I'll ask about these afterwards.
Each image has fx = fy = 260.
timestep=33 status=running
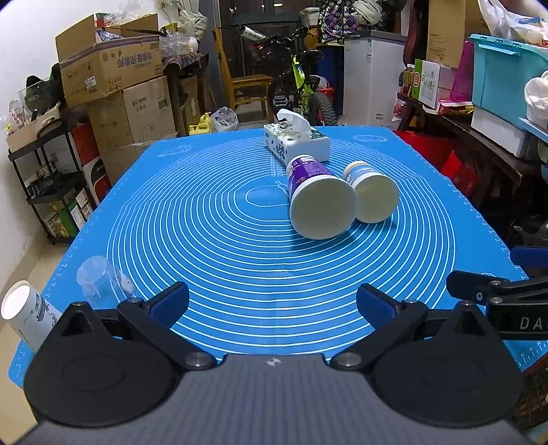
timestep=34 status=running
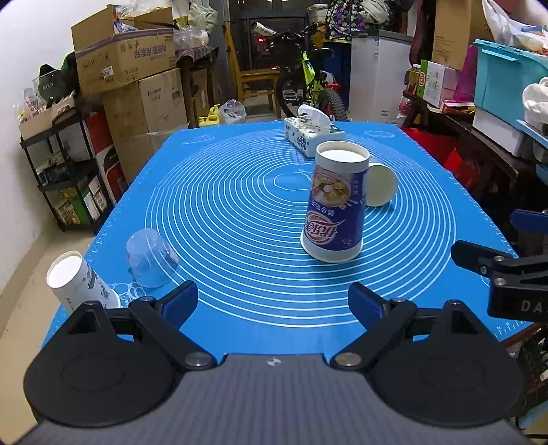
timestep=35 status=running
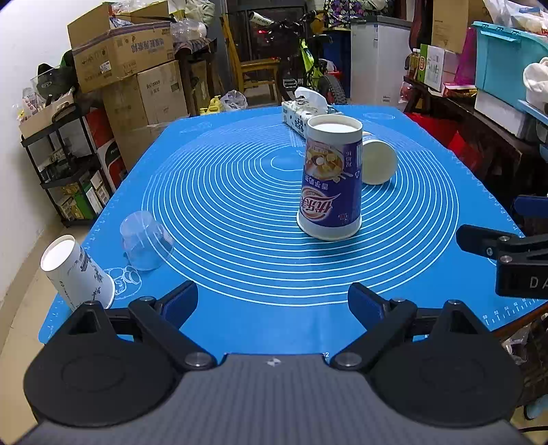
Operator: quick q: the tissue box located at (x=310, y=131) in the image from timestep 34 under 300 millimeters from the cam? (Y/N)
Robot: N
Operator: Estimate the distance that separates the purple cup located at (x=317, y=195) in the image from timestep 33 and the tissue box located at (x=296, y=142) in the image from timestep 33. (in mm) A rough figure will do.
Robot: 193 millimeters
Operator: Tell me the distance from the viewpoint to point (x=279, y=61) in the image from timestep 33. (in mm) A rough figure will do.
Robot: 1384 millimeters
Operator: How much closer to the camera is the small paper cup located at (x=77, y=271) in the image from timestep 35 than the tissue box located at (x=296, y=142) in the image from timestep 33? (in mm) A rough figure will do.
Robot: 239 millimeters
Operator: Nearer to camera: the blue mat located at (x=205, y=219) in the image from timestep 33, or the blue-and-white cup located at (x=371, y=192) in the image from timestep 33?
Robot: the blue-and-white cup
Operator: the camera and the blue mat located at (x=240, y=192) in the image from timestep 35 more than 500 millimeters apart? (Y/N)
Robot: N
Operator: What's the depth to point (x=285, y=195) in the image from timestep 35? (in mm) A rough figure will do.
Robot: 353 millimeters
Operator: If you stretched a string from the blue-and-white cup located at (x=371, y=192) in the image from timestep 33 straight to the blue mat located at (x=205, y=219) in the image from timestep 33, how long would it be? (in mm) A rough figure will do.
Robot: 226 millimeters
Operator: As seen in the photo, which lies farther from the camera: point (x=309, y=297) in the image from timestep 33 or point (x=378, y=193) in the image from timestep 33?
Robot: point (x=378, y=193) in the image from timestep 33
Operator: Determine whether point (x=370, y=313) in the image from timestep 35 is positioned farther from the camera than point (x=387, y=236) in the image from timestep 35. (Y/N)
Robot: N
